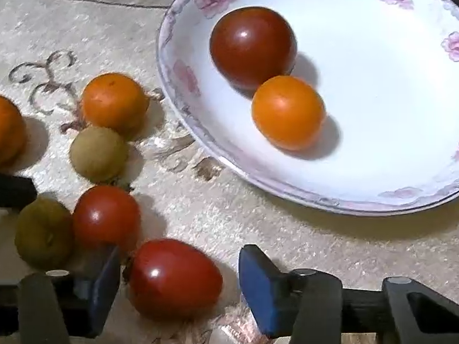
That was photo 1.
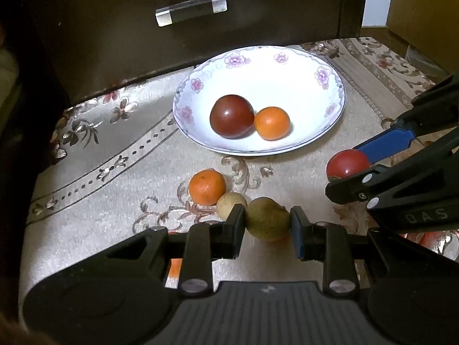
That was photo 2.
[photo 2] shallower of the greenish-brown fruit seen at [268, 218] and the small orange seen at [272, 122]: The greenish-brown fruit
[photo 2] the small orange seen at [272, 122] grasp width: 0.033m
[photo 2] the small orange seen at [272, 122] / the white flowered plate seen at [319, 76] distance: 0.100m
